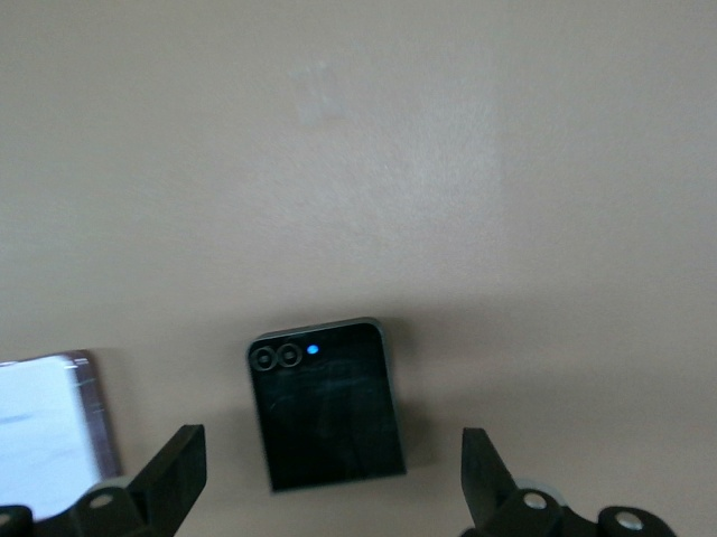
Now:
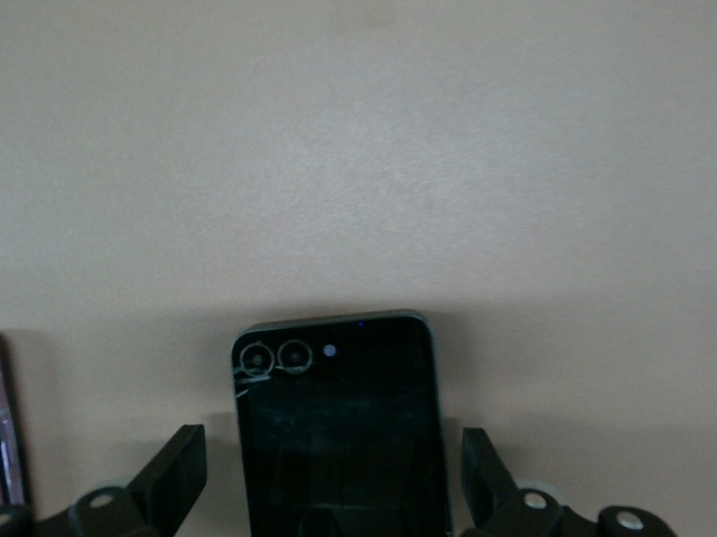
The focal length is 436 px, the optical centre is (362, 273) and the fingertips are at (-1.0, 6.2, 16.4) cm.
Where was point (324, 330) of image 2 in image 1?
[308, 336]
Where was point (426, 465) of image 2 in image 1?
[384, 422]
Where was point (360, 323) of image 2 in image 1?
[332, 330]
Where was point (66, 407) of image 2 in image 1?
[139, 400]
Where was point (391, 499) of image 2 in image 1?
[364, 446]
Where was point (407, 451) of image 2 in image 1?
[370, 413]
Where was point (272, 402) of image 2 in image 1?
[277, 385]
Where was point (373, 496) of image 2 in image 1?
[350, 444]
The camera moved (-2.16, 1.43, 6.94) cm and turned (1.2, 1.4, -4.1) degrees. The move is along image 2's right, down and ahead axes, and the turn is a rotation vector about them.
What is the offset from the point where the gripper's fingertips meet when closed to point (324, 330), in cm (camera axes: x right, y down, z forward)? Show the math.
Match in image 1: (308, 336)
Lens distortion: small
Corrected for the turn = (308, 336) rotated by (-1.2, -1.4, 4.1) degrees = (292, 341)
Disparity in x = 292 - 324 = -32 px
Pixels from centre = 292 - 362 = -70 px
Depth = (focal length * move right - pixels from centre * move ahead) / disparity = (436 * (-2.16) - (-70) * 6.94) / (-32) = (-941.76 - (-485.8)) / (-32) = -455.96 / (-32) = 14.2 cm
Right of the camera = (x - centre x) * depth / focal length = (324 - 362) * 14.2 / 436 = -1.2 cm
Down from the camera = (y - centre y) * depth / focal length = (330 - 273) * 14.2 / 436 = 1.9 cm
Offset = (right, down, depth) - fingertips = (-1.2, 1.9, 14.2) - (-1.0, 6.2, 16.4) = (-0.2, -4.3, -2.2) cm
If I closed now, would that point be between the fingertips? no
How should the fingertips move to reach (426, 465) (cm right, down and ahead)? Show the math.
Match in image 1: (384, 422)
Lens distortion: small
Corrected for the turn = (384, 422) rotated by (-1.2, -1.4, 4.1) degrees = (362, 433)
Disparity in x = 362 - 426 = -64 px
Pixels from centre = 362 - 362 = 0 px
Depth = (focal length * move right - pixels from centre * move ahead) / disparity = (436 * (-2.16) - 0 * 6.94) / (-64) = (-941.76 - 0) / (-64) = -941.76 / (-64) = 14.7 cm
Right of the camera = (x - centre x) * depth / focal length = (426 - 362) * 14.7 / 436 = 2.2 cm
Down from the camera = (y - centre y) * depth / focal length = (465 - 273) * 14.7 / 436 = 6.5 cm
Offset = (right, down, depth) - fingertips = (2.2, 6.5, 14.7) - (-1.0, 6.2, 16.4) = (3.2, 0.3, -1.7) cm
If I closed now, would that point be between the fingertips? maybe
